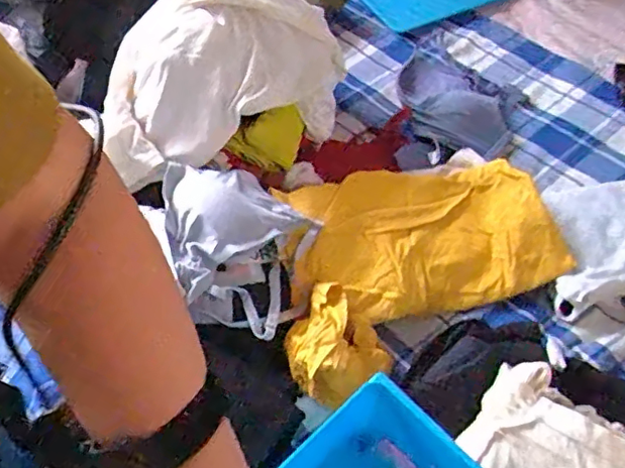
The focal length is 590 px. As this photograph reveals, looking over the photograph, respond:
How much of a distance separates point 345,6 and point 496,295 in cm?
69.3

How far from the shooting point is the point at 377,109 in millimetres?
948

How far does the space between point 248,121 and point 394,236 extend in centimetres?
22.5

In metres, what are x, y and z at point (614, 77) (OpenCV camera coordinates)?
(0.510, -0.266, 1.039)

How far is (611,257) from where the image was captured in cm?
72.7

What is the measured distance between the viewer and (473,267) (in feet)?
2.37

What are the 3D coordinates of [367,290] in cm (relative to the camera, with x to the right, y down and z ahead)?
(6.2, 6.5, 68.2)

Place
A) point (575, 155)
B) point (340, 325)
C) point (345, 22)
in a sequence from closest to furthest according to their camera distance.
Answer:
point (340, 325)
point (575, 155)
point (345, 22)

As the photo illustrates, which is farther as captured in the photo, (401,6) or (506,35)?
(401,6)

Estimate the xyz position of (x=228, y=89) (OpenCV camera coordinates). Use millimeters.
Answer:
(-98, -168, 681)

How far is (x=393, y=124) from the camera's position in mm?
909

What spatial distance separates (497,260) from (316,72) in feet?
1.08

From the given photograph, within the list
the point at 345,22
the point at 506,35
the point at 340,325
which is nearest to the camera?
the point at 340,325

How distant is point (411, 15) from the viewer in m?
1.30

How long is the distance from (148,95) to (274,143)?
0.548ft

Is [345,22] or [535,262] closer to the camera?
[535,262]

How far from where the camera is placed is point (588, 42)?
1050mm

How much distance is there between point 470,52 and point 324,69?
1.248 feet

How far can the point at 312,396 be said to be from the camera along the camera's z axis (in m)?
0.62

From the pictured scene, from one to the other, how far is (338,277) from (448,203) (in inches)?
7.31

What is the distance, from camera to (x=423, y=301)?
0.70 meters

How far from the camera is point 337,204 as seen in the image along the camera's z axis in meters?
0.73

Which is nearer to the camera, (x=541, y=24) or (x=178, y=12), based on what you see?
(x=178, y=12)
